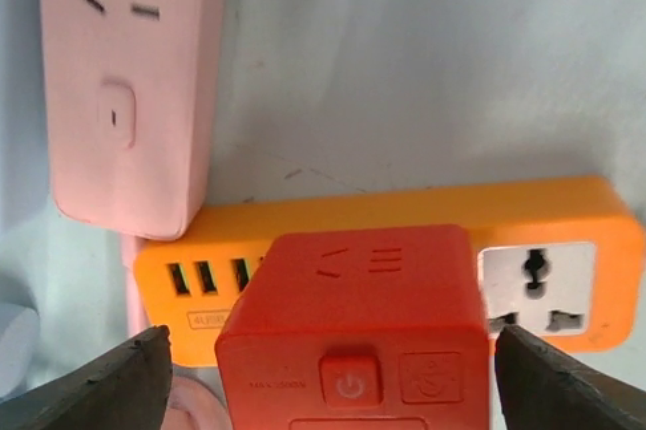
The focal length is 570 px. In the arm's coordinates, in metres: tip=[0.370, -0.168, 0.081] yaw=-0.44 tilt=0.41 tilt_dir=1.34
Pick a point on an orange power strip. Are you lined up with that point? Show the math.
Orange power strip: at (196, 271)
Where the gripper would land: (333, 344)
Offset right in the image ≈ -0.048 m
Offset up in the image ≈ 0.002 m
Image right, in the arm's axes = (cos(yaw), sin(yaw)) = (cos(-0.44), sin(-0.44)) = (0.905, -0.426)
Image up, in the arm's axes = (-sin(yaw), cos(yaw)) = (0.426, 0.905)
Move = offset right × image right + offset up × image up = -0.048 × (0.905, -0.426) + 0.002 × (0.426, 0.905) = (-0.043, 0.022) m
Goal = tip + move = (0.370, -0.168) + (-0.043, 0.022) = (0.327, -0.146) m
Length of the move = √((-0.043)² + 0.022²) = 0.048 m
Lined up (within 0.02 m)? 0.048 ≥ 0.02, so no
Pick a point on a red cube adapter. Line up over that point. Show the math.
Red cube adapter: at (352, 343)
Where the gripper would land: (333, 344)
Offset right in the image ≈ 0.007 m
Offset up in the image ≈ 0.018 m
Image right, in the arm's axes = (cos(yaw), sin(yaw)) = (cos(-0.44), sin(-0.44)) = (0.905, -0.426)
Image up, in the arm's axes = (-sin(yaw), cos(yaw)) = (0.426, 0.905)
Move = offset right × image right + offset up × image up = 0.007 × (0.905, -0.426) + 0.018 × (0.426, 0.905) = (0.014, 0.013) m
Goal = tip + move = (0.370, -0.168) + (0.014, 0.013) = (0.384, -0.155) m
Length of the move = √(0.014² + 0.013²) = 0.019 m
Already lined up (within 0.02 m)? 0.019 < 0.02, so yes
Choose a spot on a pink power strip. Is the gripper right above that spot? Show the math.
Pink power strip: at (133, 4)
Where the gripper would land: (333, 344)
Offset right in the image ≈ -0.055 m
Offset up in the image ≈ 0.080 m
Image right, in the arm's axes = (cos(yaw), sin(yaw)) = (cos(-0.44), sin(-0.44)) = (0.905, -0.426)
Image up, in the arm's axes = (-sin(yaw), cos(yaw)) = (0.426, 0.905)
Move = offset right × image right + offset up × image up = -0.055 × (0.905, -0.426) + 0.080 × (0.426, 0.905) = (-0.016, 0.096) m
Goal = tip + move = (0.370, -0.168) + (-0.016, 0.096) = (0.354, -0.072) m
Length of the move = √((-0.016)² + 0.096²) = 0.097 m
Lined up (within 0.02 m)? 0.097 ≥ 0.02, so no
